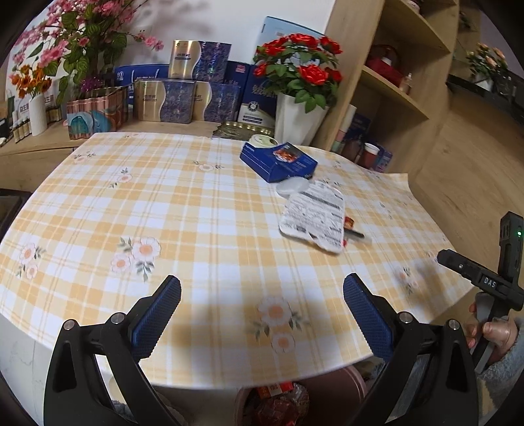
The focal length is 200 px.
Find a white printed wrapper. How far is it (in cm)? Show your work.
Pixel: (314, 216)
Edges: (286, 201), (344, 223)
Span in the image = √((344 - 286)² + (223 - 201)²) = 62 px
True span ≈ 10.9 cm
Distance from the camera = focal length × true span / span in the image = 200 × 10.9 / 62 = 35.2 cm
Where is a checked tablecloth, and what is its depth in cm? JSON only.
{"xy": [183, 210], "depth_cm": 29.1}
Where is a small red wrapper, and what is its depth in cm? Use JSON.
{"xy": [348, 223], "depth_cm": 36.3}
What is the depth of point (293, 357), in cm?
17.3
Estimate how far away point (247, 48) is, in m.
0.639
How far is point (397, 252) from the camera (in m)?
0.352
